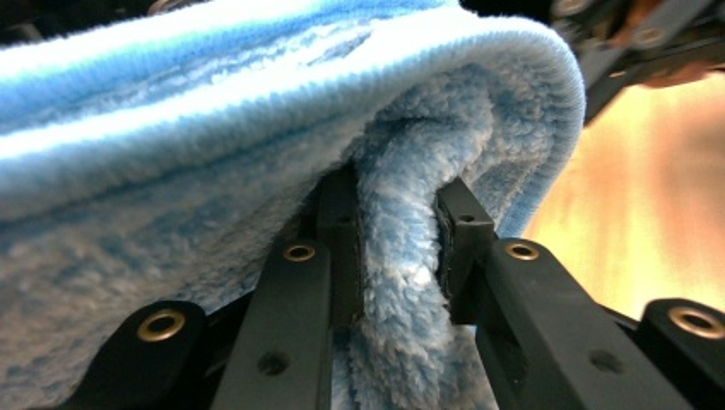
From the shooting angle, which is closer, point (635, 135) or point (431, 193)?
point (431, 193)

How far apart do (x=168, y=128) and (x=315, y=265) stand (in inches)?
1.40

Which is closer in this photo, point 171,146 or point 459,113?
point 171,146

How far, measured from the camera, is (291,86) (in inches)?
2.77

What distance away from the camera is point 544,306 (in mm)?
61

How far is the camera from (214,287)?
97mm

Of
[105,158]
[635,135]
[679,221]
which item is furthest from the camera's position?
[635,135]

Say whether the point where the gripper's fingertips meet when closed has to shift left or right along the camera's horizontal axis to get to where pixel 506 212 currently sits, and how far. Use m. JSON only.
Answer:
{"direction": "right", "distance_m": 0.041}

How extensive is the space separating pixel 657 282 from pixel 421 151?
0.671ft

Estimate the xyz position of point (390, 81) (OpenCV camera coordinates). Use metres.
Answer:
(0.006, -0.025, 0.075)

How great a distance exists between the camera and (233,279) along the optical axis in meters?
0.10

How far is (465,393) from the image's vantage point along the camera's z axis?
78mm

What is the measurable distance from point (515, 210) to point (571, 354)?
0.280 feet

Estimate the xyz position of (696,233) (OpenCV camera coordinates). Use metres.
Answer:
(0.210, 0.017, 0.231)

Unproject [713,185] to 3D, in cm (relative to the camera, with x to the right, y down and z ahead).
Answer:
(24.4, -1.4, 25.6)

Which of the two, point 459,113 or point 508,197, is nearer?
point 459,113

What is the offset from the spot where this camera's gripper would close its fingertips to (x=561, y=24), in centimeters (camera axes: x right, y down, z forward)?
(7.0, -7.5, 3.6)

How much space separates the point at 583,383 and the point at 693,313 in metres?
0.03

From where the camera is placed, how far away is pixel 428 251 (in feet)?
0.27

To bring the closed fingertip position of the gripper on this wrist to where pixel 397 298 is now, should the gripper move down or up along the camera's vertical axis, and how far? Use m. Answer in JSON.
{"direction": "down", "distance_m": 0.018}

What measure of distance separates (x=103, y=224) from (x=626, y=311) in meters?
0.24

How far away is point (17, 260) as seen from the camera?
0.218ft

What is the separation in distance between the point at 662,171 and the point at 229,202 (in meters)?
0.32

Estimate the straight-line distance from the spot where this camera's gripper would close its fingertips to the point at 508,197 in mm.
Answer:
42

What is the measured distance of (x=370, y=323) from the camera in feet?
0.27

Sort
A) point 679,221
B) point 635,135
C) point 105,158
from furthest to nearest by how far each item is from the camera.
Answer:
1. point 635,135
2. point 679,221
3. point 105,158

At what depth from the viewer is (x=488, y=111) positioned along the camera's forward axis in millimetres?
96
